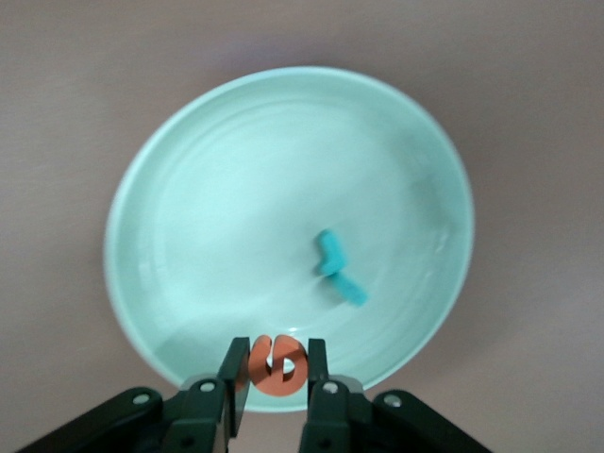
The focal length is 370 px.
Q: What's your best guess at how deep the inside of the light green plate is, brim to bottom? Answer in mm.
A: 23 mm
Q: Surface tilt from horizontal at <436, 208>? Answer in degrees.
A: 35 degrees
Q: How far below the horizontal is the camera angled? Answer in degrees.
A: 68 degrees
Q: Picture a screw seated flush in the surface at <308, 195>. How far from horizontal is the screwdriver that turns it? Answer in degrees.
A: 90 degrees
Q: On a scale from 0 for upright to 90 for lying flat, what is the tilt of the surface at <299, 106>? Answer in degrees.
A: 60 degrees
